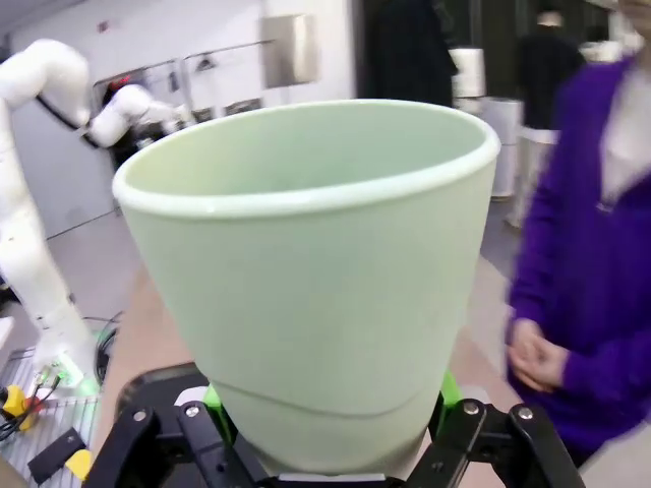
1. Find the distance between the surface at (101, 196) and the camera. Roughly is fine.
3.5 metres.
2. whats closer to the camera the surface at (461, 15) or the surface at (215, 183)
The surface at (215, 183).
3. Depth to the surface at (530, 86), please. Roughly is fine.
1.9 metres.
